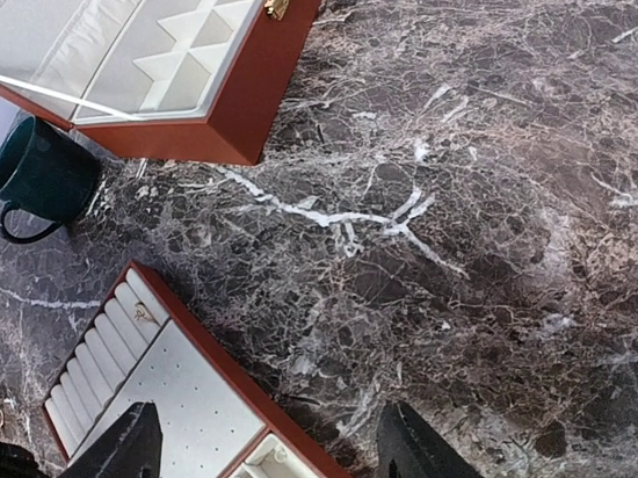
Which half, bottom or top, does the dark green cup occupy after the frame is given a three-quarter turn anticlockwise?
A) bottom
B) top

B)

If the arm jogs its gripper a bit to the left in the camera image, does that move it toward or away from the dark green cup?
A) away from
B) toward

B)

